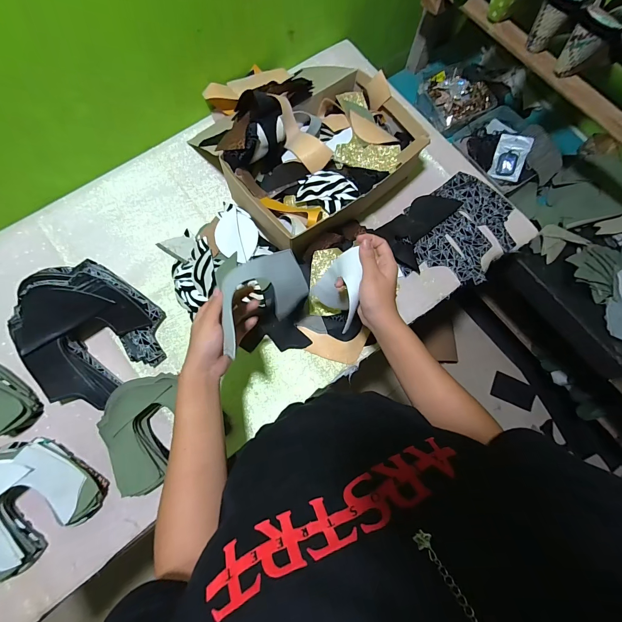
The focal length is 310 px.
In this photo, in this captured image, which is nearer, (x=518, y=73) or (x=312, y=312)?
(x=312, y=312)

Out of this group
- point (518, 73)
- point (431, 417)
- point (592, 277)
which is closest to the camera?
point (431, 417)

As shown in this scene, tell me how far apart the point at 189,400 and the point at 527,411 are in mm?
1392

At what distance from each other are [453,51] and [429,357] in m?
1.124

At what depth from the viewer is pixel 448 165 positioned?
65.3cm

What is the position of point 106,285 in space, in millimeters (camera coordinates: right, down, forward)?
(-322, -41, 496)

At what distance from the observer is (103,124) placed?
0.552 m

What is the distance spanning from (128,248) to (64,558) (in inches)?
19.91

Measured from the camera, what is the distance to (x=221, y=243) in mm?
580

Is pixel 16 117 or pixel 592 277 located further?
pixel 592 277

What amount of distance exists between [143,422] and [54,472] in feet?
0.411

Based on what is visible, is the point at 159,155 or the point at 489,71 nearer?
the point at 159,155

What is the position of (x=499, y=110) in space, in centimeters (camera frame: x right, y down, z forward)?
(46.4, -49.2, 77.3)

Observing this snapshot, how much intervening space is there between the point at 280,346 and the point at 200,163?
0.418 metres

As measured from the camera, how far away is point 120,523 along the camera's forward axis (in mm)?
483

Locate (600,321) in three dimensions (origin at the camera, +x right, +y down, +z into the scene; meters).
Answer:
(0.650, 0.025, 0.707)

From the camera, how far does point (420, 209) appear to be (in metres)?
0.629

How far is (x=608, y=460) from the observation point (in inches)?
46.88

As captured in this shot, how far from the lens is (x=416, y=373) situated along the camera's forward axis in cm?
38.1

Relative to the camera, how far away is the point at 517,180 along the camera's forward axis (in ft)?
2.399

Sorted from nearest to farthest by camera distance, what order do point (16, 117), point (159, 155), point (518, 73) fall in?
point (16, 117) < point (159, 155) < point (518, 73)

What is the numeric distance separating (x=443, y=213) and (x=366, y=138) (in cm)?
21.2

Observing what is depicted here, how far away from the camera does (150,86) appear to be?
55.0cm
